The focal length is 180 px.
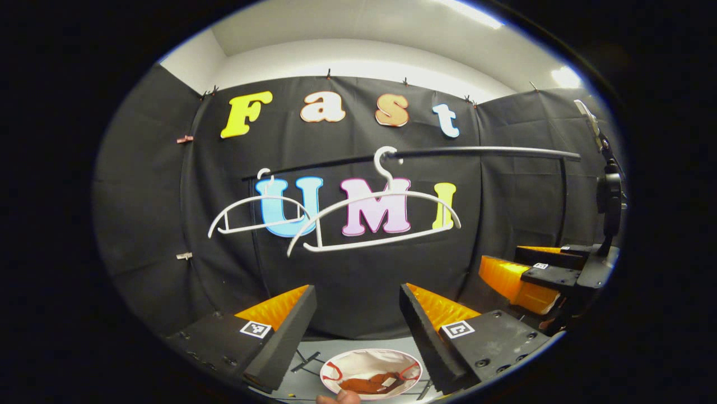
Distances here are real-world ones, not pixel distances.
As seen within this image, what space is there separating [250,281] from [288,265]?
276 mm

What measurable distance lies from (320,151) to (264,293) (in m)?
0.924

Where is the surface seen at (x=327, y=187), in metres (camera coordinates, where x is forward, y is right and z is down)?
(0.832, -0.147, -0.088)

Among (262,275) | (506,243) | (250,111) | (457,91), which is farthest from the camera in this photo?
(457,91)

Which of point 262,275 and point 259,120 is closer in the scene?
point 262,275

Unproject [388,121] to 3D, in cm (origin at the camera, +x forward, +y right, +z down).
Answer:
(87.7, 16.4, -51.4)

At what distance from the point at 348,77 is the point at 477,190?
45.06 inches

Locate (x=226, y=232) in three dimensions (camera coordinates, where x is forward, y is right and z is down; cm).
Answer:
(37.6, -35.2, 8.4)

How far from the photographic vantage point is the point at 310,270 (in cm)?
82.0

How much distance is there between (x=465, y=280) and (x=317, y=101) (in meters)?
1.597

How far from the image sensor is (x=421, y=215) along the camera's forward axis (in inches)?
35.89

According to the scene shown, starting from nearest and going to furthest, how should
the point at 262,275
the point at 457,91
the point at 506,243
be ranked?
the point at 262,275, the point at 506,243, the point at 457,91

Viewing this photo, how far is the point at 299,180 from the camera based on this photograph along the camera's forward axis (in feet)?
2.647

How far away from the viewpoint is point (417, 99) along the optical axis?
0.896 m

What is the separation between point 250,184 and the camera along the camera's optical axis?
1.812 feet

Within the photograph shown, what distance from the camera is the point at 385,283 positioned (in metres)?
0.885

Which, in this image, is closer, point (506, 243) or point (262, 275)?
point (262, 275)

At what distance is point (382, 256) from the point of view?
87.7 cm

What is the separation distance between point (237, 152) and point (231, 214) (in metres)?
0.365

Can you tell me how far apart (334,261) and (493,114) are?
4.990 feet

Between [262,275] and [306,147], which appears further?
[306,147]

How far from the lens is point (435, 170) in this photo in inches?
36.21

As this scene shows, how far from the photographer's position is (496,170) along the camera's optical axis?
916 mm
